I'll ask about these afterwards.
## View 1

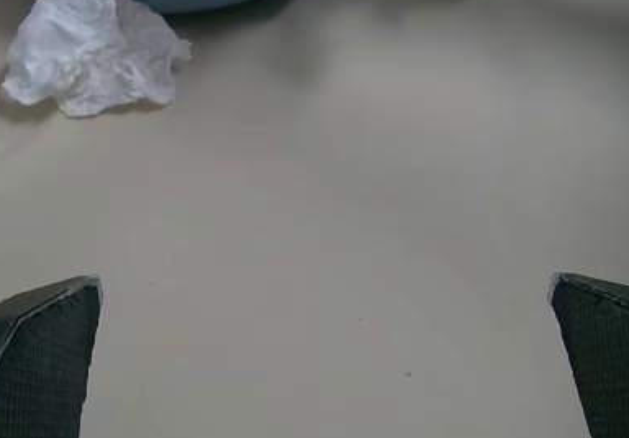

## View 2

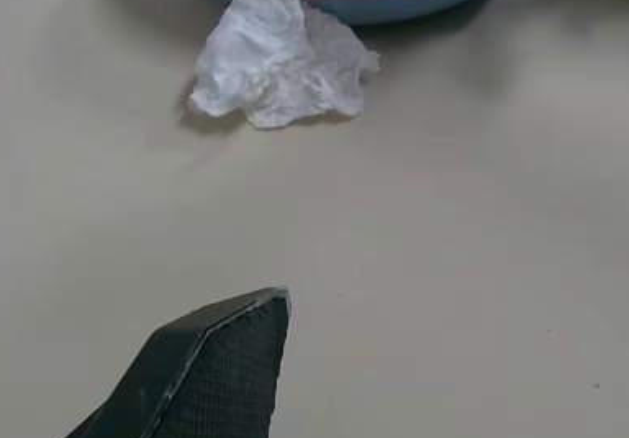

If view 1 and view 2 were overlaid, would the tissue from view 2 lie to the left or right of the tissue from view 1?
right

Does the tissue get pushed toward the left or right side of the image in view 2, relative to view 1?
right

